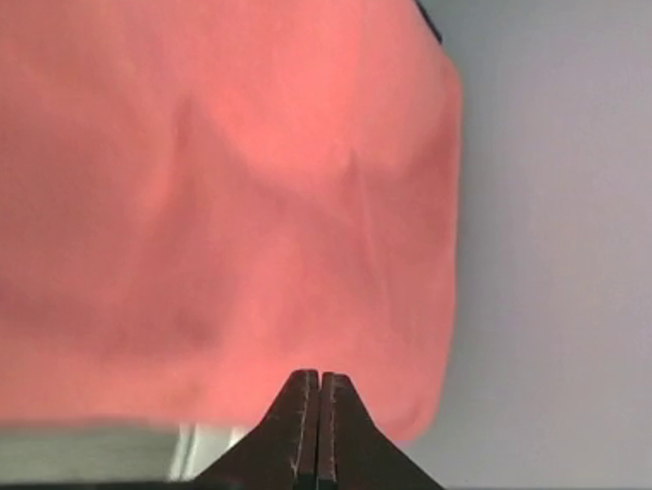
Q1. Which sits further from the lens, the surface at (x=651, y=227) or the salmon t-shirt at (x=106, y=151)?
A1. surface at (x=651, y=227)

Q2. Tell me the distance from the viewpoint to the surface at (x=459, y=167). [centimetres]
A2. 32.2

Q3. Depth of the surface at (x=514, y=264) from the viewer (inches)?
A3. 12.1

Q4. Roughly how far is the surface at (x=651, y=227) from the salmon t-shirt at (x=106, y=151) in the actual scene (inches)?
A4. 8.3

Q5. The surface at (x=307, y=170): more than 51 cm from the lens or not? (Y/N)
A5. N

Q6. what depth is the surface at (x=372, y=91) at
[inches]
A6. 10.4

